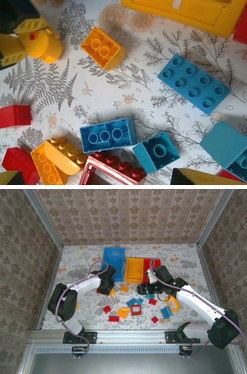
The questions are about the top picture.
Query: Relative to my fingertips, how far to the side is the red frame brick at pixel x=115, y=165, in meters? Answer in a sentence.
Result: Measured sideways from the fingers, the position of the red frame brick at pixel x=115, y=165 is 0.022 meters right.
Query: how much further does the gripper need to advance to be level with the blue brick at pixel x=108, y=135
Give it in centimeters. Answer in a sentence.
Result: In the gripper's forward direction, the gap from the tips to the blue brick at pixel x=108, y=135 measures 14.0 centimeters.
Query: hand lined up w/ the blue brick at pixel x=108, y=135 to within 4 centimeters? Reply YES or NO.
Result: NO
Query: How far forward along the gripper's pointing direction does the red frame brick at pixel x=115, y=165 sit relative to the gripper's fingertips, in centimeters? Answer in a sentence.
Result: Depth-wise, along the approach, the red frame brick at pixel x=115, y=165 lies in front of the fingers by 10.8 centimeters.
